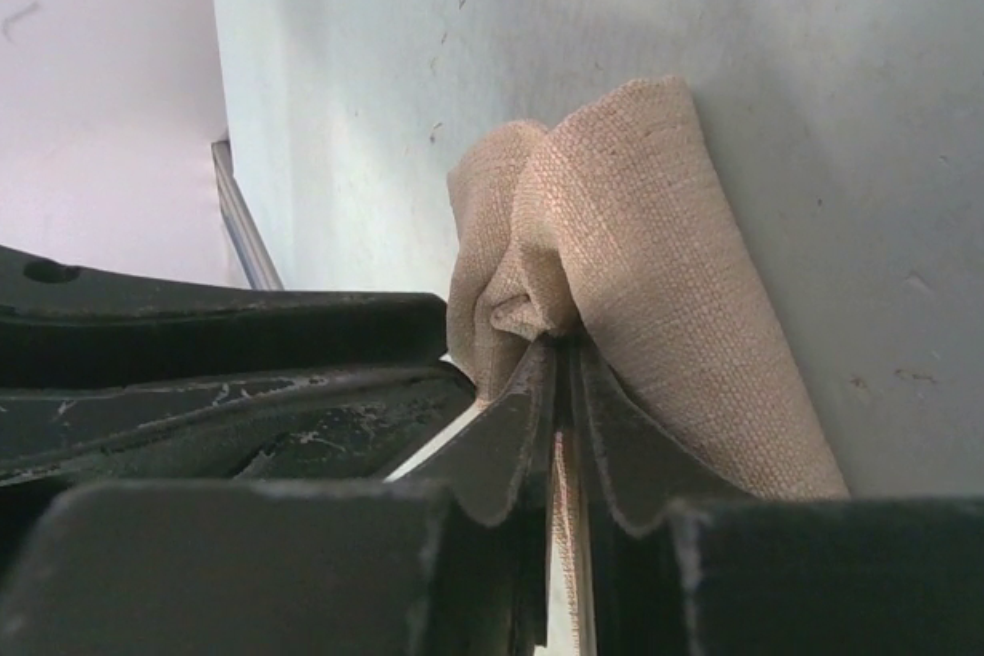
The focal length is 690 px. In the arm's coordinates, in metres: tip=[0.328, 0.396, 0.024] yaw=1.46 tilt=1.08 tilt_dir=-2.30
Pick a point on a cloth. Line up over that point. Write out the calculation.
Cloth: at (602, 247)
Where the gripper would land: (564, 350)
Offset right in the picture: about 0.027 m
Offset up in the picture: about 0.033 m
Picture right, in the arm's axes = (cos(yaw), sin(yaw)) = (cos(1.46), sin(1.46)) = (0.111, 0.994)
Picture up, in the arm's axes = (-sin(yaw), cos(yaw)) = (-0.994, 0.111)
Move = offset right * picture right + offset up * picture up = 0.027 * (0.111, 0.994) + 0.033 * (-0.994, 0.111) = (-0.030, 0.031) m
New position = tip + move = (0.328, 0.396) + (-0.030, 0.031) = (0.298, 0.427) m
Length of the move = sqrt((-0.030)^2 + 0.031^2) = 0.043 m
Already lined up (within 0.02 m)? 0.043 >= 0.02, so no
